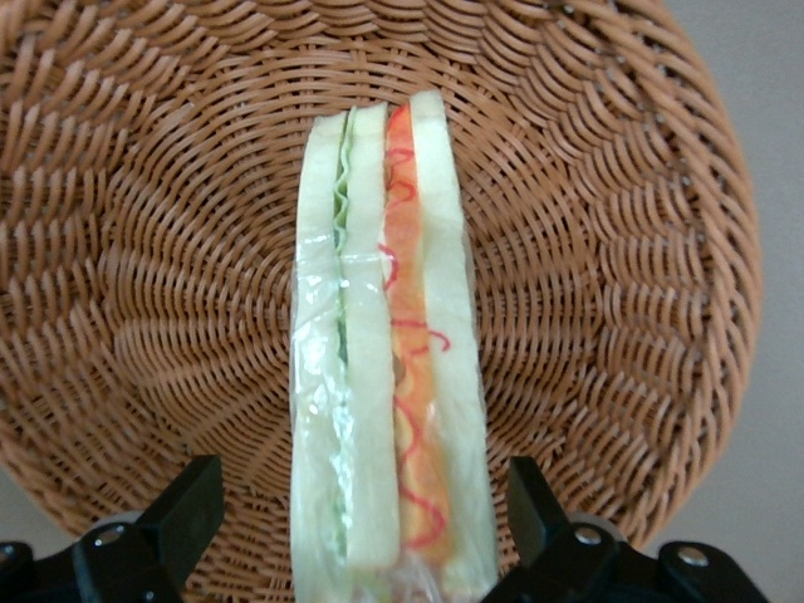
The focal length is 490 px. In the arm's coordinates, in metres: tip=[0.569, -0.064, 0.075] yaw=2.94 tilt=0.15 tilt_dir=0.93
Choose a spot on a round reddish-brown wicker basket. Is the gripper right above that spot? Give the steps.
Round reddish-brown wicker basket: at (157, 118)
Going straight down, the gripper lands at: (369, 464)
Gap right in the picture: about -0.085 m
Gap up in the picture: about 0.114 m
Picture right, in the arm's axes = (cos(yaw), sin(yaw)) = (cos(2.94), sin(2.94)) = (-0.980, 0.200)
Picture up, in the arm's axes = (-sin(yaw), cos(yaw)) = (-0.200, -0.980)
Move = gap right * picture right + gap up * picture up = -0.085 * (-0.980, 0.200) + 0.114 * (-0.200, -0.980) = (0.060, -0.129) m
Goal = tip + move = (0.569, -0.064) + (0.060, -0.129) = (0.629, -0.193) m
Distance to move = sqrt(0.060^2 + (-0.129)^2) = 0.142 m
Lined up (within 0.02 m)? 0.142 >= 0.02, so no
